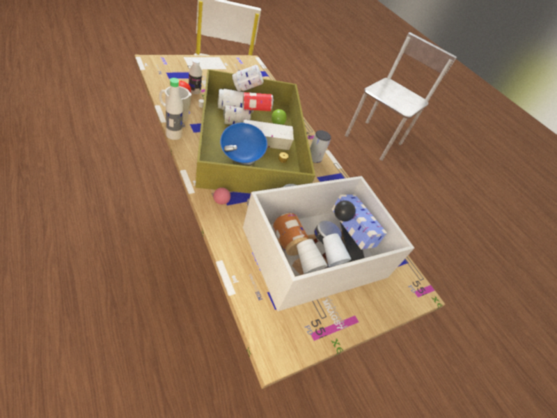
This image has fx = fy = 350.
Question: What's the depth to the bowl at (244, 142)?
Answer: Its depth is about 1.3 meters.

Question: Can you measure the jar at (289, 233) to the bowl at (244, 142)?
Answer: My estimate is 0.5 meters.

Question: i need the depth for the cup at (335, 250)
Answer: I'd estimate 1.0 meters.

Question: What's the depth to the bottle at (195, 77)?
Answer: About 1.5 meters.

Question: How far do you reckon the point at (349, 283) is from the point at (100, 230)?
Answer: Just about 1.5 meters.

